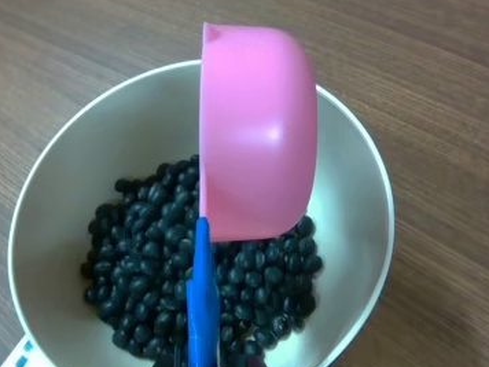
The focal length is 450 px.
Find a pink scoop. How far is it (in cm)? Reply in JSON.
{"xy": [258, 112], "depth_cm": 12.9}
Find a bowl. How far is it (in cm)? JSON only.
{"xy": [132, 131], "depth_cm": 24.5}
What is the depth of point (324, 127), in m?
0.209
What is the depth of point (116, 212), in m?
0.245
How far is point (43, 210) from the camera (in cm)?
22.1
